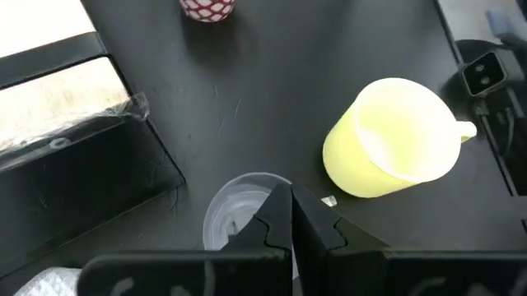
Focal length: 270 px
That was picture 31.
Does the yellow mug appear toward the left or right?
right
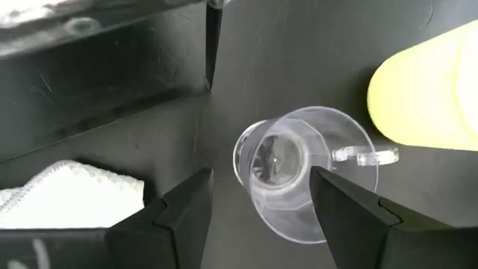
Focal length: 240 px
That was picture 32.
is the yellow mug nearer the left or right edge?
right
